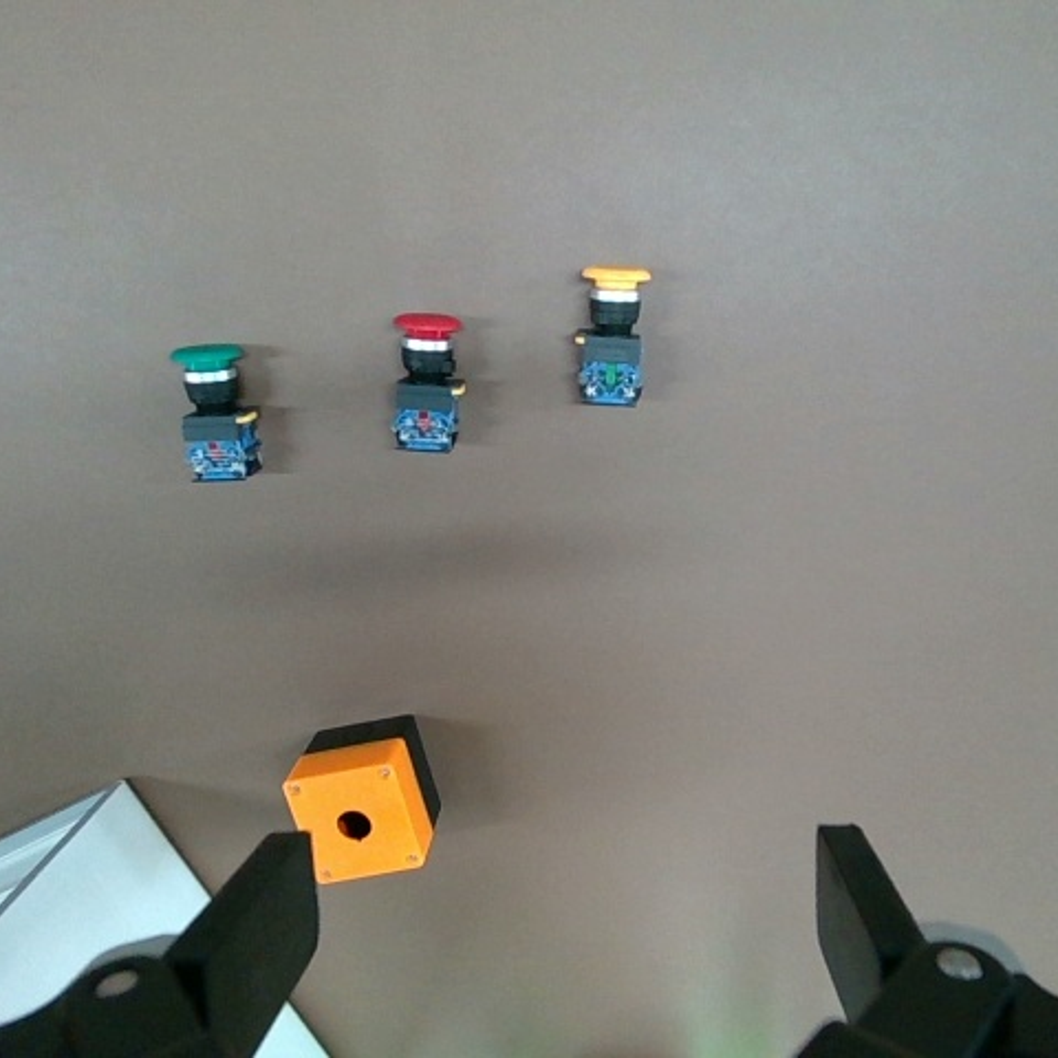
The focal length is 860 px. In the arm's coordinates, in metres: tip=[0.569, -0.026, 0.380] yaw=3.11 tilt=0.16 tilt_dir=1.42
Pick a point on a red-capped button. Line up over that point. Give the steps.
Red-capped button: at (424, 325)
Spot straight below the gripper: (609, 460)
Gap right in the picture ≈ -0.102 m
Gap up in the picture ≈ 0.086 m
Picture right, in the arm's axes = (cos(yaw), sin(yaw)) = (cos(3.11), sin(3.11)) = (-1.000, 0.032)
Picture up, in the arm's axes = (-sin(yaw), cos(yaw)) = (-0.032, -1.000)
Move = gap right × picture right + gap up × picture up = -0.102 × (-1.000, 0.032) + 0.086 × (-0.032, -1.000) = (0.099, -0.089) m
Goal = tip + move = (0.569, -0.026) + (0.099, -0.089) = (0.668, -0.115) m
Distance to move = √(0.099² + (-0.089)²) = 0.133 m
Lined up already (within 0.02 m)? 0.133 ≥ 0.02, so no
